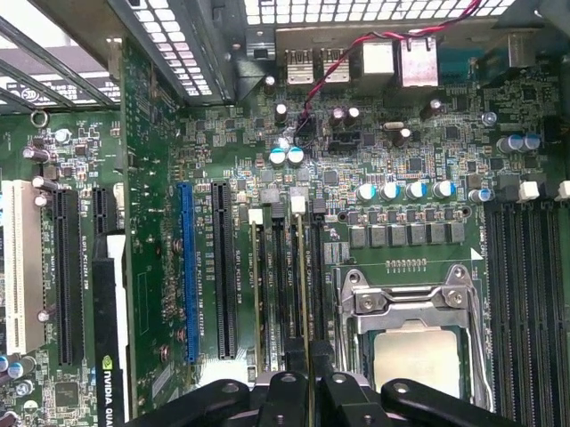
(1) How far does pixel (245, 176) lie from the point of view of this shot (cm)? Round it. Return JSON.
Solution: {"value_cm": 19}
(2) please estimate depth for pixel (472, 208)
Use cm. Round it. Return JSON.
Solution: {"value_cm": 19}
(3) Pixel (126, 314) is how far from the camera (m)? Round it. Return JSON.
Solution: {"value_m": 0.12}
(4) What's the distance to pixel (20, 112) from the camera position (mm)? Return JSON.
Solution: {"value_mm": 185}
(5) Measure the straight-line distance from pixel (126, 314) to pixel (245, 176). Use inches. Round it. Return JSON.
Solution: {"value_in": 4}
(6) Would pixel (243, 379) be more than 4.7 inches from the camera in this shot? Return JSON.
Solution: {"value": true}
